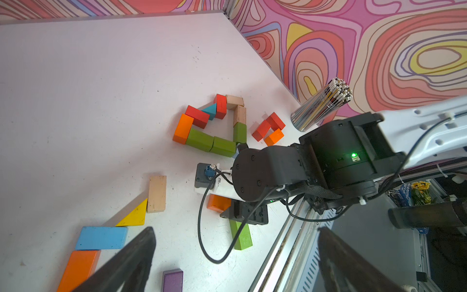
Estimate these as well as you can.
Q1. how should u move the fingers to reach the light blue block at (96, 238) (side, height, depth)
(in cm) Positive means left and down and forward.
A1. (20.6, 14.1, 9.5)

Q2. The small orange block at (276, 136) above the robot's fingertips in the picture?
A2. yes

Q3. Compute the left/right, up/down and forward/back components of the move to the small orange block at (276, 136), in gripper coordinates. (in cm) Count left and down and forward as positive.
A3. (-13.1, 12.4, 40.2)

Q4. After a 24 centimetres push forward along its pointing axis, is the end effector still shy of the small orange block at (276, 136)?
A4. yes

